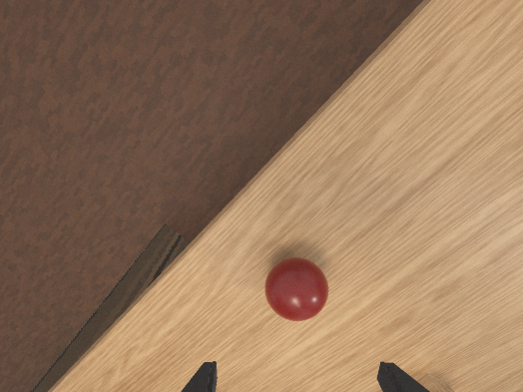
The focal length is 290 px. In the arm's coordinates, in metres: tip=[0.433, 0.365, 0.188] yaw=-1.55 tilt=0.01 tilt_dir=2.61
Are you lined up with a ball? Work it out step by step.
Ball: pixel (296, 289)
Where the gripper would land: (277, 246)
Offset right in the image: about 0.013 m
Offset up in the image: about -0.013 m
Image right, in the arm's axes = (cos(yaw), sin(yaw)) = (cos(-1.55), sin(-1.55)) = (0.021, -1.000)
Image up, in the arm's axes = (-sin(yaw), cos(yaw)) = (1.000, 0.021)
Move = offset right * image right + offset up * image up = 0.013 * (0.021, -1.000) + (-0.013) * (1.000, 0.021) = (-0.013, -0.013) m
New position = tip + move = (0.433, 0.365) + (-0.013, -0.013) = (0.420, 0.352) m
Length of the move = sqrt((-0.013)^2 + (-0.013)^2) = 0.018 m
Lined up (within 0.02 m)? 0.018 < 0.02, so yes
